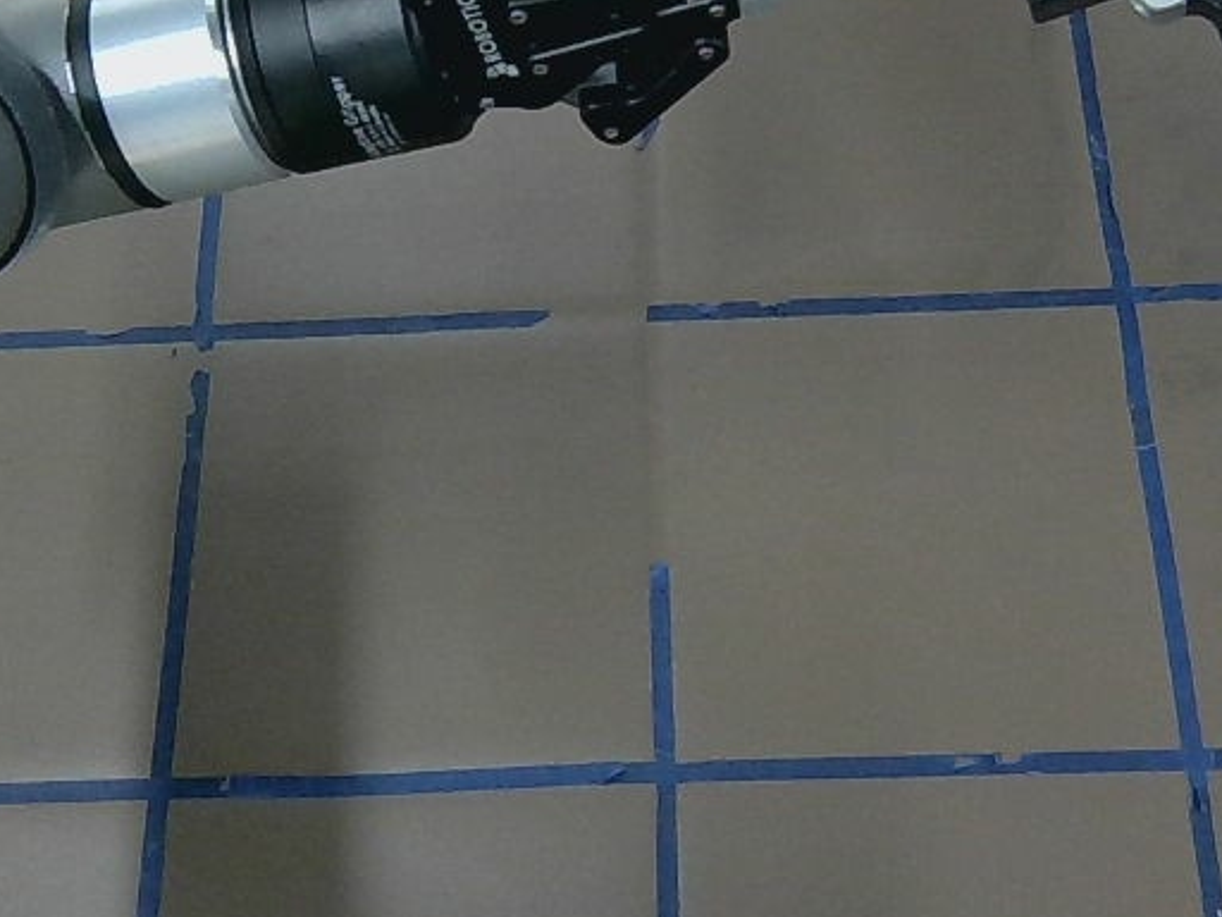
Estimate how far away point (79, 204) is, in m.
0.522
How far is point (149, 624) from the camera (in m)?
0.829
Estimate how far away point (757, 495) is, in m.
0.837
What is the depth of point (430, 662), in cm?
81.1
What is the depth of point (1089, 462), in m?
0.835
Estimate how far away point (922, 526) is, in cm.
83.0
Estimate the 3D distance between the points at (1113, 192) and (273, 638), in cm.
49.9
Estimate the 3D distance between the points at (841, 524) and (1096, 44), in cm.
32.2
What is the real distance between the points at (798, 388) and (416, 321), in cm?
20.6
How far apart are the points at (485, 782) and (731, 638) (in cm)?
13.6
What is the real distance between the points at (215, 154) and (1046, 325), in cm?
50.0
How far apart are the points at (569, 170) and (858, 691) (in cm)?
32.3
